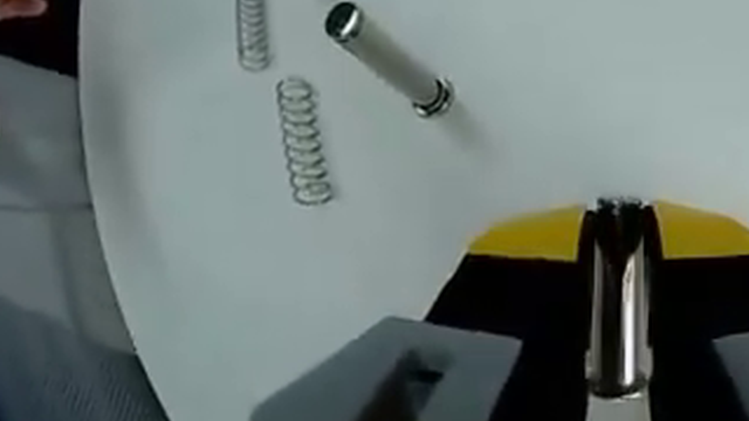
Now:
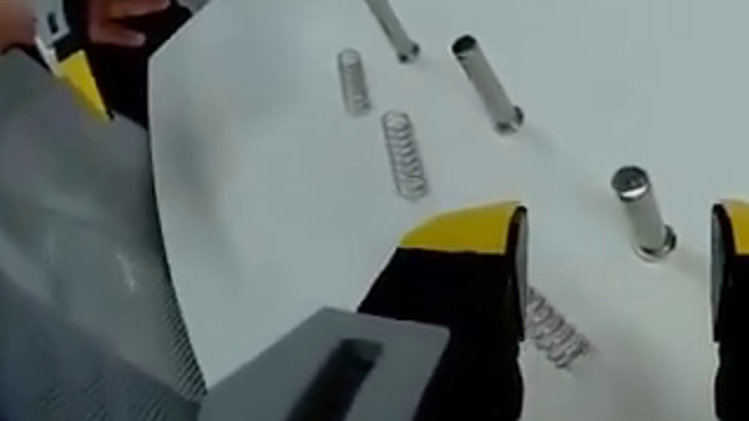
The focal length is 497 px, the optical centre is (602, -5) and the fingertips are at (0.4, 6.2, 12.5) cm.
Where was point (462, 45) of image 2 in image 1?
[340, 20]
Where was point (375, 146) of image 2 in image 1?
[271, 123]
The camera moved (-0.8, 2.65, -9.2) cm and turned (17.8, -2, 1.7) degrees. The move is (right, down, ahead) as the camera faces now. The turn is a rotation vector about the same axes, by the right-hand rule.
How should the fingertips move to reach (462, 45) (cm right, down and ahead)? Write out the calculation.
Match in image 1: (340, 20)
Lens distortion: large, but it mostly cancels out here
With the camera's turn undone = (340, 20) rotated by (-17.8, 2, -1.7) degrees = (348, 189)
Shift in y = 189 - 45 = 144 px
Pixels from centre = 189 - (-5) = 194 px
Depth = (focal length * move down - pixels from centre * move ahead) / shift = (497 * 2.65 - 194 * (-9.2)) / 144 = (1317.05 - (-1784.8)) / 144 = 3101.85 / 144 = 21.5 cm
Right of the camera: about -6.2 cm
Down from the camera: about 2.3 cm
Offset = (right, down, depth) - fingertips = (-6.2, 2.3, 21.5) - (0.4, 6.2, 12.5) = (-6.6, -3.9, 9.0) cm
Is that point where the fingertips would close? no
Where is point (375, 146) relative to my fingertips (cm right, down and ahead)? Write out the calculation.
Match in image 1: (271, 123)
Lens distortion: large, but it mostly cancels out here
With the camera's turn undone = (271, 123) rotated by (-17.8, 2, -1.7) degrees = (257, 314)
Shift in y = 314 - 146 = 168 px
Pixels from centre = 314 - (-5) = 319 px
Depth = (focal length * move down - pixels from centre * move ahead) / shift = (497 * 2.65 - 319 * (-9.2)) / 168 = (1317.05 - (-2934.8)) / 168 = 4251.85 / 168 = 25.3 cm
Right of the camera: about -12.9 cm
Down from the camera: about 8.6 cm
Offset = (right, down, depth) - fingertips = (-12.9, 8.6, 25.3) - (0.4, 6.2, 12.5) = (-13.3, 2.4, 12.8) cm
Is that point where the fingertips would close? no
